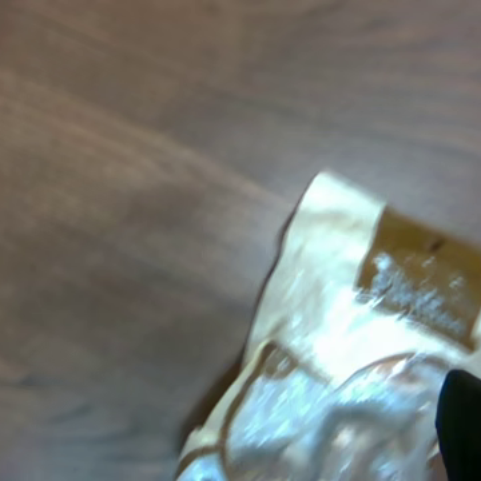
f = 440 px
end effector advance needed to reach the packet at (x=396, y=306) (inches): 4.6
the packet at (x=396, y=306) side relative to gripper (left/right): right
